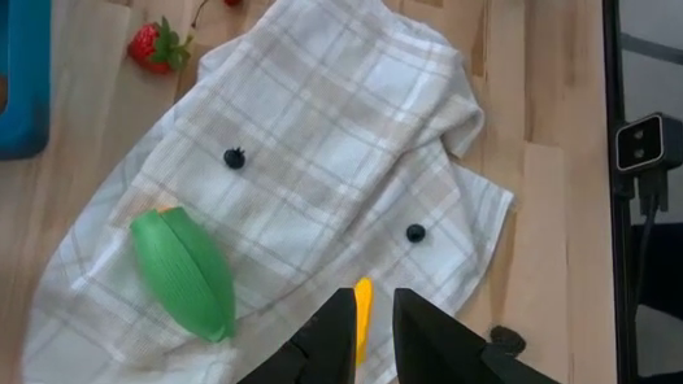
### Which way should I slide the crop box to centre the strawberry at pixel <156, 51>, right or left?
Left

### Would turning the camera left swing it away from or toward the strawberry at pixel <156, 51>?
Toward

